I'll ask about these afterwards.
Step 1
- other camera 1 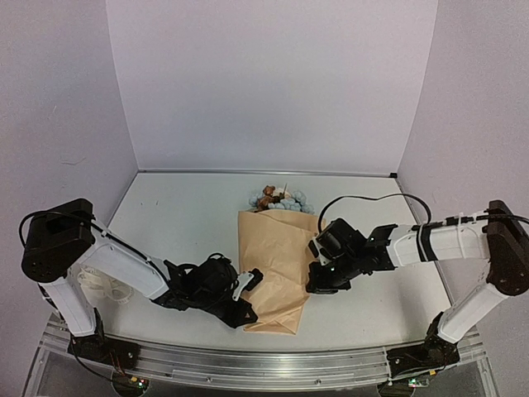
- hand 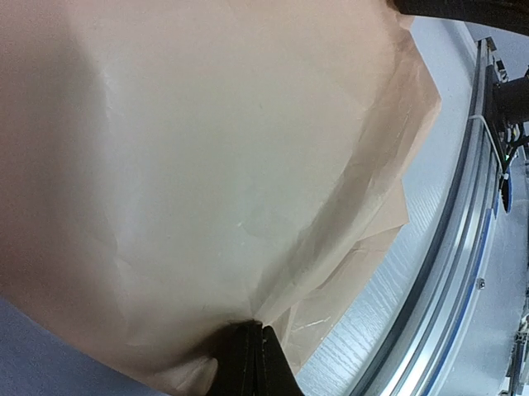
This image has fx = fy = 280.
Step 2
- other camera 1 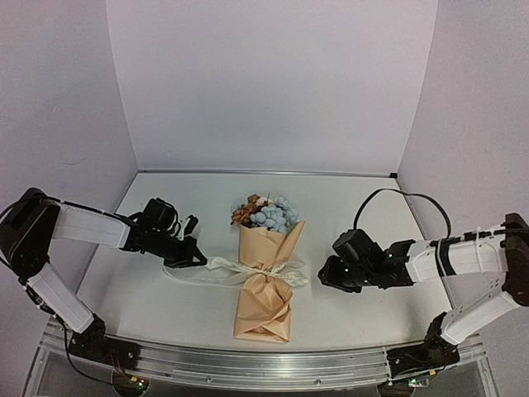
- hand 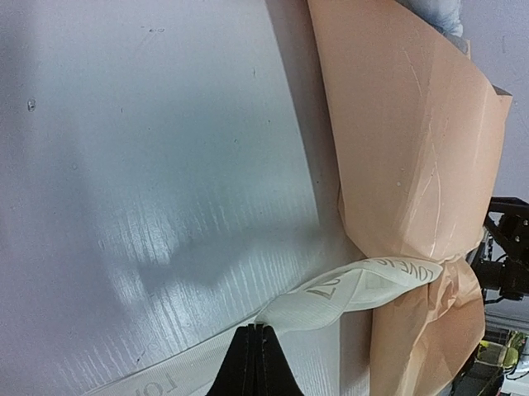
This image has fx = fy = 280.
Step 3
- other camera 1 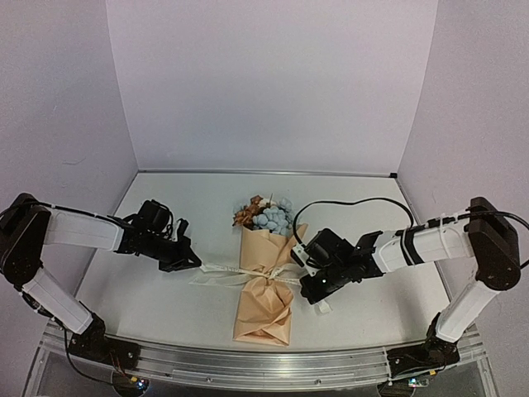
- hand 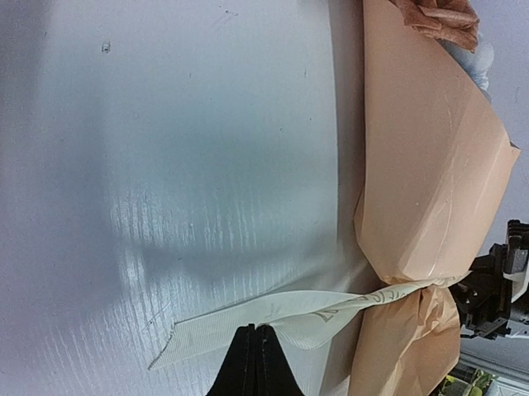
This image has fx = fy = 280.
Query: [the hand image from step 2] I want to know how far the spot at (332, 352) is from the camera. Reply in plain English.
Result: The camera depth at the spot at (332, 352) is 0.191 m.
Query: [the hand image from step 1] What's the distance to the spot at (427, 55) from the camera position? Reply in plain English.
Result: From where the picture was taken, the spot at (427, 55) is about 0.208 m away.
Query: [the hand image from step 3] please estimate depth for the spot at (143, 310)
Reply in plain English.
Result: By my estimate, the spot at (143, 310) is 0.111 m from the camera.
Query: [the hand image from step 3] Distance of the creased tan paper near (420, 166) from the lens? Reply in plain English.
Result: In camera coordinates, the creased tan paper near (420, 166) has a depth of 0.136 m.
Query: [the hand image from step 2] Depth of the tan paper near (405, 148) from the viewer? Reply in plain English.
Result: The tan paper near (405, 148) lies at roughly 0.123 m from the camera.
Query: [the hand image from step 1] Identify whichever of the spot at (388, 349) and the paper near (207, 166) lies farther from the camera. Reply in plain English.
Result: Of the two, the spot at (388, 349) and the paper near (207, 166), the farther is the spot at (388, 349).
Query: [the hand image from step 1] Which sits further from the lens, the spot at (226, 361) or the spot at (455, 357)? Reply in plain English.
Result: Comparing the spot at (455, 357) with the spot at (226, 361), the object at greater depth is the spot at (455, 357).
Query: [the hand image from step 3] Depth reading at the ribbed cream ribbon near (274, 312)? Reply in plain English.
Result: The ribbed cream ribbon near (274, 312) has a depth from the camera of 0.155 m.
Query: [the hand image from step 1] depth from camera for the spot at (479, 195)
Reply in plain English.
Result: From the lens, the spot at (479, 195) is about 0.210 m away.
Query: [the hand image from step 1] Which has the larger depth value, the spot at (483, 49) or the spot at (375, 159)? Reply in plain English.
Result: Given the spot at (483, 49) and the spot at (375, 159), the farther one from the lens is the spot at (483, 49).
